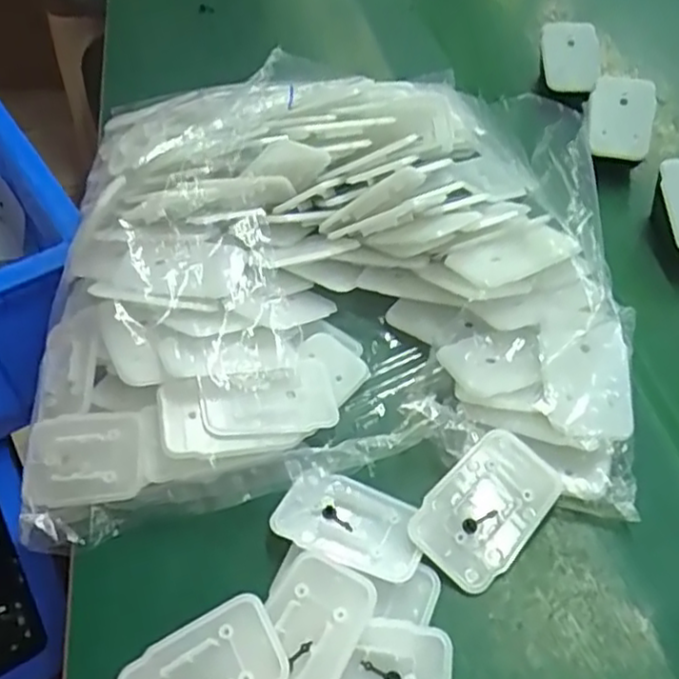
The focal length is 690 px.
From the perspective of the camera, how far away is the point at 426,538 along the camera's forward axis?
0.308m

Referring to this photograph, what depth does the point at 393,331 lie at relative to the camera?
397 millimetres

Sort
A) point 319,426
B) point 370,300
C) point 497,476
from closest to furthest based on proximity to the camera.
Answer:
1. point 497,476
2. point 319,426
3. point 370,300

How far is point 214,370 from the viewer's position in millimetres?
335

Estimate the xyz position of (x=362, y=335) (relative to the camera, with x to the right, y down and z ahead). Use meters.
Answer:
(0.013, -0.002, 0.395)

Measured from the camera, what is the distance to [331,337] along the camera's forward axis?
0.385 metres

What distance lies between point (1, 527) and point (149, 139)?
305 millimetres

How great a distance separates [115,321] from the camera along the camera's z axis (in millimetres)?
355

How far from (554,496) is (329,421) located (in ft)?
0.374

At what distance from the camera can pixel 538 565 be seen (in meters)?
0.306

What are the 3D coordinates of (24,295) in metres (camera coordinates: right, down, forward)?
(-0.192, -0.027, 0.418)

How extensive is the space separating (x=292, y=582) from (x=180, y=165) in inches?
8.95

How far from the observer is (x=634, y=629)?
286mm

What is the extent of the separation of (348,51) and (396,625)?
0.585 m

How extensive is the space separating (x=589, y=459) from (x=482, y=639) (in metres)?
0.095

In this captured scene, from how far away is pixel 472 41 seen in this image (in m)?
0.770

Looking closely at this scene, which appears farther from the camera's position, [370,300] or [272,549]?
[370,300]

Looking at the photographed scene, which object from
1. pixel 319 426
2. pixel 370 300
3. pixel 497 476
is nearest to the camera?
pixel 497 476

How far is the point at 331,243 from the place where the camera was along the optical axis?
1.315 feet

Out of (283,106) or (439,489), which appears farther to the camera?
(283,106)

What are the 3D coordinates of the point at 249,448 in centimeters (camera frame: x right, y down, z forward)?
(-4.4, 5.3, 33.5)

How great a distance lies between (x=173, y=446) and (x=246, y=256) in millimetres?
110

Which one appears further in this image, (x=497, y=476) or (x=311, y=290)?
(x=311, y=290)
